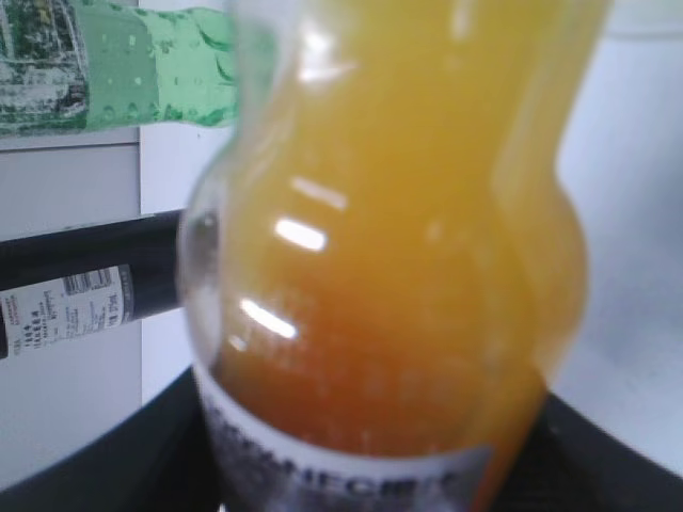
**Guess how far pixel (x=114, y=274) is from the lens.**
27.4 cm.

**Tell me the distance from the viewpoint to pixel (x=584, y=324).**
17.1 cm.

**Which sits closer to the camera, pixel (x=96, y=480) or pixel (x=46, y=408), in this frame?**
Pixel (x=96, y=480).

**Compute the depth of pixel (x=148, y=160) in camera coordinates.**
42.6 cm.

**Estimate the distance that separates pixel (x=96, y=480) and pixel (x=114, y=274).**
22.5 cm.

